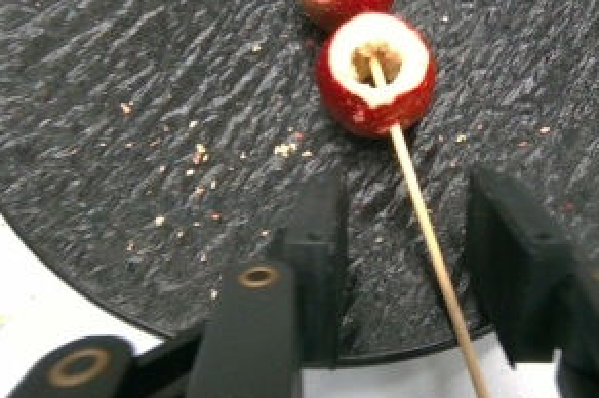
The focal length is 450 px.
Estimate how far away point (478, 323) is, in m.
0.102
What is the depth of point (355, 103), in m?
0.112
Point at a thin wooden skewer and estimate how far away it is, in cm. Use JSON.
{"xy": [456, 314], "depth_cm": 10.1}
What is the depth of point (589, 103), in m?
0.125
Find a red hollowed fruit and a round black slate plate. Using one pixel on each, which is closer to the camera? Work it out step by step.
Red hollowed fruit: at (372, 105), depth ≈ 11.2 cm
Round black slate plate: at (136, 44), depth ≈ 13.2 cm
Comparison: 11.2 < 13.2
Closer to the camera: red hollowed fruit
